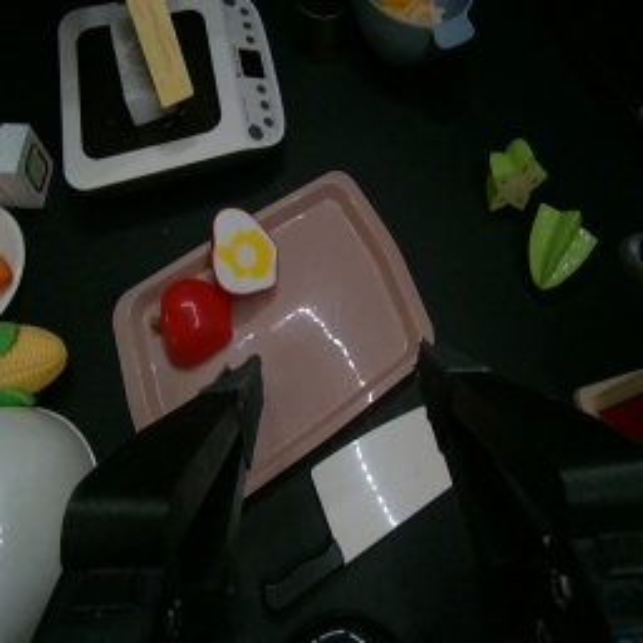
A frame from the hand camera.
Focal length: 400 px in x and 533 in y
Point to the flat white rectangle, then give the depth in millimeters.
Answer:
(390, 478), 294 mm
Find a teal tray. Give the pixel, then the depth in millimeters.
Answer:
This photo doesn't show any teal tray.
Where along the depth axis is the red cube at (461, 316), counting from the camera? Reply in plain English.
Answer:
I can't spot any red cube.
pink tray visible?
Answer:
yep
